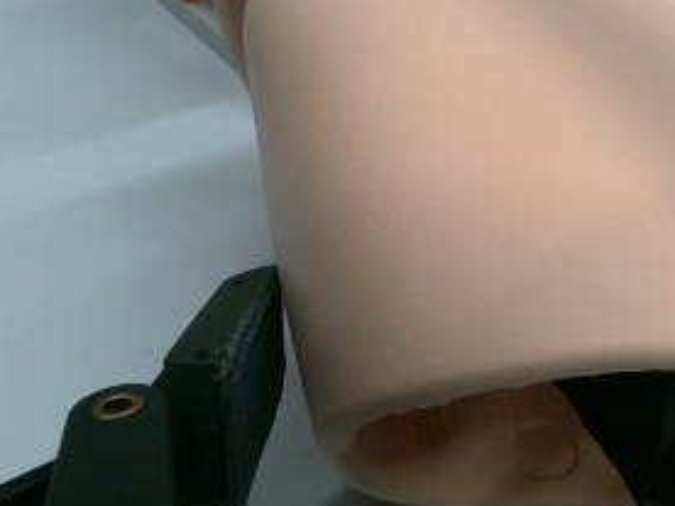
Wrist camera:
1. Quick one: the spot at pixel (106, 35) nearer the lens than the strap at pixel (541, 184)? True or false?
false
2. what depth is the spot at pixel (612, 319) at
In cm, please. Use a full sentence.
The spot at pixel (612, 319) lies at roughly 6.3 cm from the camera.
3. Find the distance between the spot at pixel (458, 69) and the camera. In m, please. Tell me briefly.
The spot at pixel (458, 69) sits 0.083 m from the camera.
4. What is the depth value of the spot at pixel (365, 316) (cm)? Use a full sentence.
In camera coordinates, the spot at pixel (365, 316) has a depth of 7.2 cm.
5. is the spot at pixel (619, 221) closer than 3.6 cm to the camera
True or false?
false
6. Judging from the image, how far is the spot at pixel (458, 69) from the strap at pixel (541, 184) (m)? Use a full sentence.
As the crow flies, the spot at pixel (458, 69) to the strap at pixel (541, 184) is 0.024 m.
